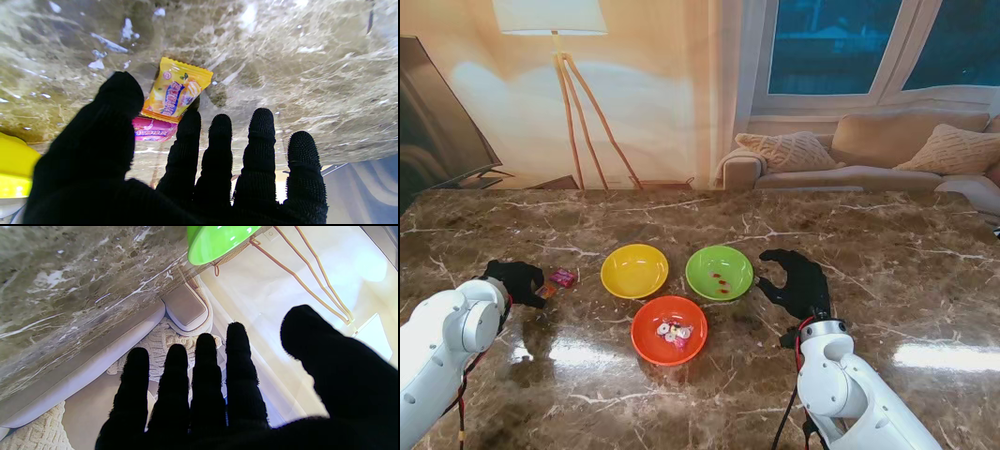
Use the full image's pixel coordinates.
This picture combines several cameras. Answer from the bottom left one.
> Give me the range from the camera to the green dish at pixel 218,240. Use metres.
0.205
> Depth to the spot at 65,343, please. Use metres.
0.337
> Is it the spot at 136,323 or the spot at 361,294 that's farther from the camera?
spot at 361,294
